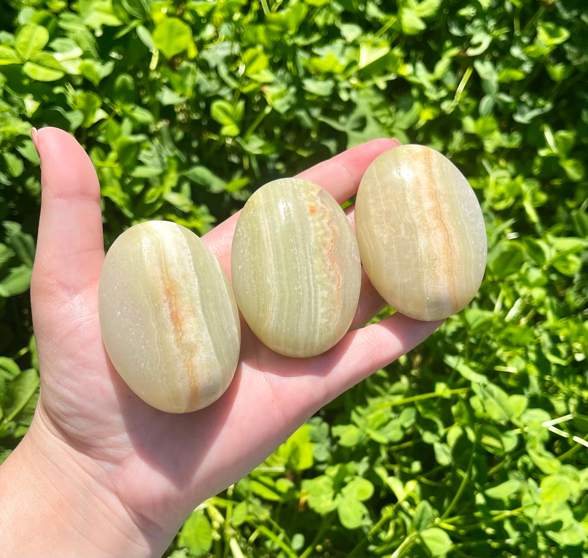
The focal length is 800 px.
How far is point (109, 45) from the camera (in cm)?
31.2
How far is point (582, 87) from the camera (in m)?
0.376
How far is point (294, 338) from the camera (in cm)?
27.9
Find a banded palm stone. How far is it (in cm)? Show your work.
Location: (169, 316)
Edges: (142, 223), (193, 410)
Size in pixels = √((193 - 142)² + (410 - 223)²) = 194 px
Actual size ≈ 6.5 cm
Distance = focal length × actual size / size in pixels = 800 × 6.5 / 194 = 26.8 cm
